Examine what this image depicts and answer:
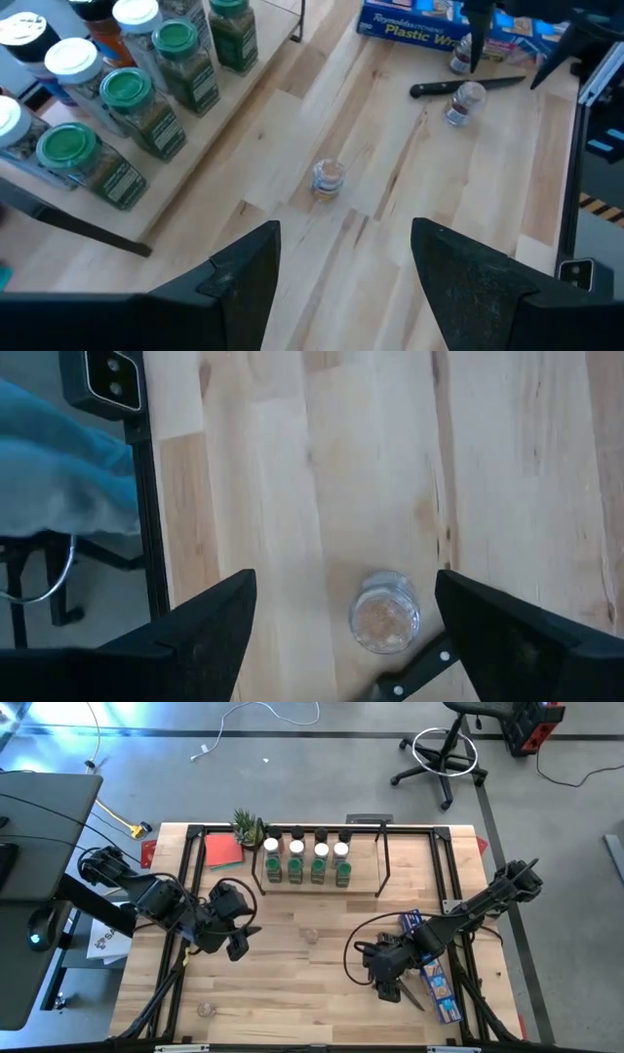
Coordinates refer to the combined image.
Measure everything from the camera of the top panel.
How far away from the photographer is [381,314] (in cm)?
36.7

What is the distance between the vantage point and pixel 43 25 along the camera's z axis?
0.298 m

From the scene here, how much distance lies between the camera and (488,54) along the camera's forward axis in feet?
1.760

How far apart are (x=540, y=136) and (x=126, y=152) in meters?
0.593

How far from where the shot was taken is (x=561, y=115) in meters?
0.512

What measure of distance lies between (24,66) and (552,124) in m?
0.696

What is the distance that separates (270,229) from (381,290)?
12.67 inches

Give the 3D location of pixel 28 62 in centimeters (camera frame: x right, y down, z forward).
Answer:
(-27.5, -11.1, 30.1)

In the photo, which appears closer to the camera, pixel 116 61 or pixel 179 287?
pixel 179 287

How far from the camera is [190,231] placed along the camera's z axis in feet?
1.265

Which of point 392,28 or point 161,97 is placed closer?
point 161,97

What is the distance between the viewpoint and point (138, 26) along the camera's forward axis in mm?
317

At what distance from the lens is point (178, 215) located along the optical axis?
0.392 metres

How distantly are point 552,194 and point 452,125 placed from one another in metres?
0.171

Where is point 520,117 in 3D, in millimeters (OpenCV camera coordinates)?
(332, -98, 504)

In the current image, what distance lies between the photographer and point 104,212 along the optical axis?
342 mm

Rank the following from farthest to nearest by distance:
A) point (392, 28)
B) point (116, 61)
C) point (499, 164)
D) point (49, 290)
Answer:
point (392, 28) → point (499, 164) → point (116, 61) → point (49, 290)

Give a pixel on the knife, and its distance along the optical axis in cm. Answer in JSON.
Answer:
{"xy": [438, 88], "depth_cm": 49.9}
